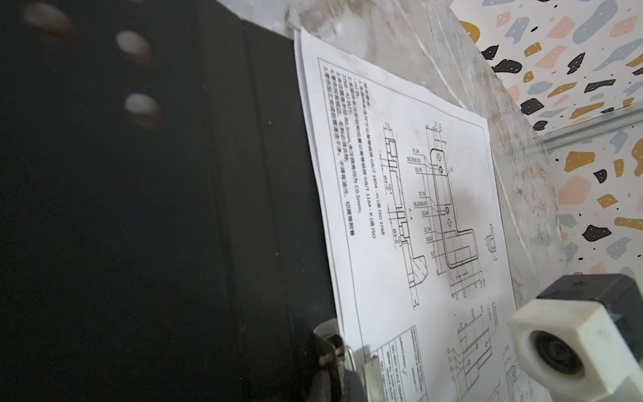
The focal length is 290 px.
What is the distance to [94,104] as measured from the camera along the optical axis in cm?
6.9

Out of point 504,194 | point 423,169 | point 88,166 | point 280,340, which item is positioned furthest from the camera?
point 504,194

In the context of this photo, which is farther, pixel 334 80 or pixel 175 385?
pixel 334 80

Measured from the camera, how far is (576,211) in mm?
577

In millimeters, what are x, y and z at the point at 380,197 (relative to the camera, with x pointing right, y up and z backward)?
(29, 1, -137)

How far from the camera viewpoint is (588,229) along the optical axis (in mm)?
559

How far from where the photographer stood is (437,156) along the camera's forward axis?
0.190 meters

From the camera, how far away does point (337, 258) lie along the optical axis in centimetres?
10.9

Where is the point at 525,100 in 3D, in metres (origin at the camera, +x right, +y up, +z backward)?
(0.345, 0.157, -0.479)

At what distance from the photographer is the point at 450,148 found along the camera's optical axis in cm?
20.9

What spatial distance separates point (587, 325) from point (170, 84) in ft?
0.509

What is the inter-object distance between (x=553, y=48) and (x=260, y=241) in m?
0.488

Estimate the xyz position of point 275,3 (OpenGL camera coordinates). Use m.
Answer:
(-0.017, 0.071, -0.119)

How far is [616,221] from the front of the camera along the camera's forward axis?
531 millimetres

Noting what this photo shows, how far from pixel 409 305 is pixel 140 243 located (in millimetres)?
114

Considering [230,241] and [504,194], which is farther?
[504,194]

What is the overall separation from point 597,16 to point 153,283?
1.682 ft

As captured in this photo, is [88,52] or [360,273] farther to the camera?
[360,273]

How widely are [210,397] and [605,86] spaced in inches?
26.48

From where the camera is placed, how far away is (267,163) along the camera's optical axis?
98mm

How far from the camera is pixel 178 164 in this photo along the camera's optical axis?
0.256ft

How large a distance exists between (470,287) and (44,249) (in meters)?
0.210

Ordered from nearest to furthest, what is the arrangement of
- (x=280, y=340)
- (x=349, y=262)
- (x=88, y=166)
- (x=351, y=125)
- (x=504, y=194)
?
(x=88, y=166)
(x=280, y=340)
(x=349, y=262)
(x=351, y=125)
(x=504, y=194)
